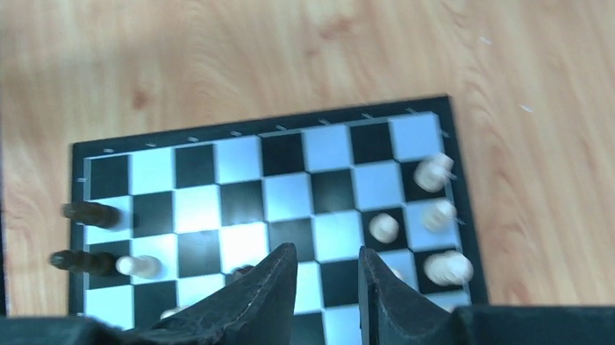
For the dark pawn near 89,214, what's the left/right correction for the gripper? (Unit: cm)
Left 15.6 cm

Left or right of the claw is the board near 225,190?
Left

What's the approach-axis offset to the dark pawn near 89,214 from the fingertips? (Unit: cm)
Approximately 6.8 cm

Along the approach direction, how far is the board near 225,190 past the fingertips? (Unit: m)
Approximately 0.098 m

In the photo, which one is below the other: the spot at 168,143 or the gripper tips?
The gripper tips

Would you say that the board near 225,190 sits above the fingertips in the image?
Yes

